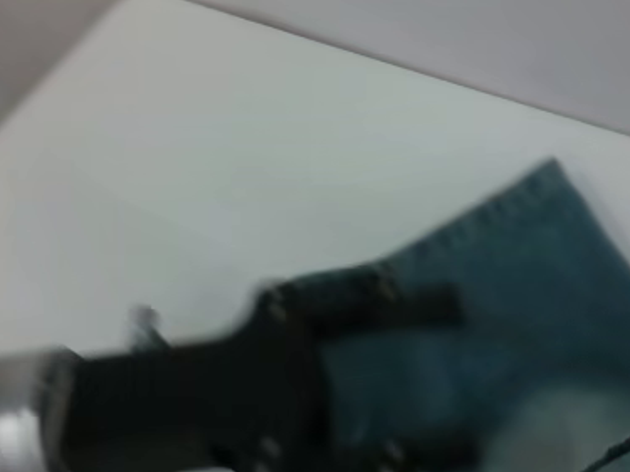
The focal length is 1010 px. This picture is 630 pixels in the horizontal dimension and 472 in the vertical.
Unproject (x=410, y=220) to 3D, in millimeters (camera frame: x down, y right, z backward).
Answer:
(-9, 55, -583)

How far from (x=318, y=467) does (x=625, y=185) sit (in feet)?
0.793

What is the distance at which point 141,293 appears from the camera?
65.5cm

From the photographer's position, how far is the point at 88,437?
0.380 m

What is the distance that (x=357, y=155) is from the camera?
0.637 m

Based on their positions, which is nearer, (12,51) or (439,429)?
(439,429)

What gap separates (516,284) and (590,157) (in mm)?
86

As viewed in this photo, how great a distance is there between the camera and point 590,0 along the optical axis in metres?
0.454

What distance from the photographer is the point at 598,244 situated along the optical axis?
51.0 cm

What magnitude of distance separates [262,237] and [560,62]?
0.699 ft

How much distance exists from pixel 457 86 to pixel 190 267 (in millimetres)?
202

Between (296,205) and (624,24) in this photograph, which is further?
(296,205)

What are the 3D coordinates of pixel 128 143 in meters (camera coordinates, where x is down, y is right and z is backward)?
(-0.068, -0.137, -0.759)

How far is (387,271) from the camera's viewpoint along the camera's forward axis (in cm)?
56.8

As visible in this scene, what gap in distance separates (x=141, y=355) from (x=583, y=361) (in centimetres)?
20.8

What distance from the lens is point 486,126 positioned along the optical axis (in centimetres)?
59.8

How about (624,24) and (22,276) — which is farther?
(22,276)

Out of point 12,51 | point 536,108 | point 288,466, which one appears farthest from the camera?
point 12,51

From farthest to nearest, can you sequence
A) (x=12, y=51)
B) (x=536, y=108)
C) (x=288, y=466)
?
(x=12, y=51)
(x=536, y=108)
(x=288, y=466)

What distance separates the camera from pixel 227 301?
614 millimetres

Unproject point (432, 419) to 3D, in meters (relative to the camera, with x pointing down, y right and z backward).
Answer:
(0.090, 0.057, -0.492)

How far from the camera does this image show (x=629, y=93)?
1.649 ft

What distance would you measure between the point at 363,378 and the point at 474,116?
18.1 cm
